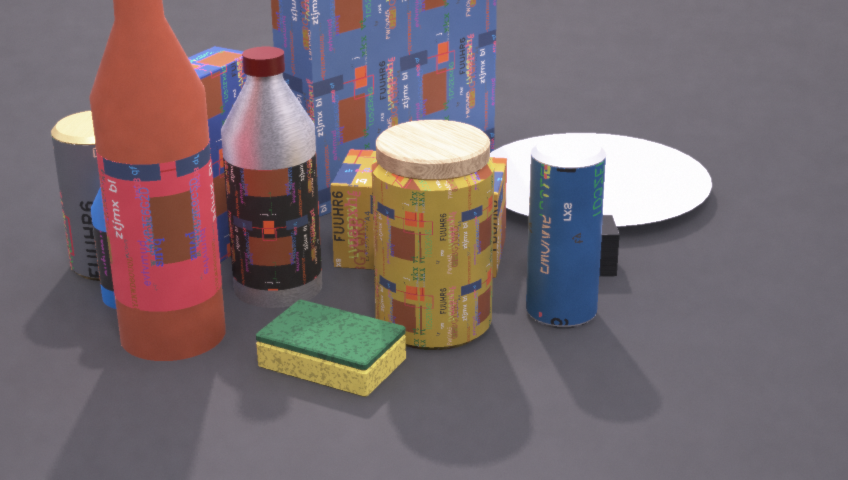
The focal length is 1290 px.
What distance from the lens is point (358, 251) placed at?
3.377ft

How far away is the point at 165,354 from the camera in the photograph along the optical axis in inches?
35.79

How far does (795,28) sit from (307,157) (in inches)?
35.20

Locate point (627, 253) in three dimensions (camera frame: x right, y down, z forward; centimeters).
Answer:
(16.7, 1.1, 105.8)

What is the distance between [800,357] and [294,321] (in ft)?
1.17

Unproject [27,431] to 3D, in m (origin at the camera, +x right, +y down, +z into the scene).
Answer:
(-0.256, 0.124, 0.835)

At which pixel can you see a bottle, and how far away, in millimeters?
(271,188), 937 millimeters

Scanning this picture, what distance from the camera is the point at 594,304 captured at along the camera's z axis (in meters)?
0.95

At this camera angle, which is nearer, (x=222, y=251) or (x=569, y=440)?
(x=569, y=440)

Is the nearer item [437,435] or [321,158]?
[437,435]

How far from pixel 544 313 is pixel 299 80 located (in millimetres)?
303

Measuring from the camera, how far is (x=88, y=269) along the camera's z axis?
1.01 metres

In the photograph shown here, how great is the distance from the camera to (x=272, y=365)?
0.89 meters

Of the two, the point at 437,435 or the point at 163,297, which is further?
the point at 163,297

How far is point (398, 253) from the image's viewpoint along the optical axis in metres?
0.89

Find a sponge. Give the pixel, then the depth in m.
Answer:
(331, 347), 0.873 m

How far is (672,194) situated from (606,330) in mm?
239

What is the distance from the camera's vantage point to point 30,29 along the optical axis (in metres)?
1.64

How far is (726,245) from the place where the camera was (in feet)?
3.51
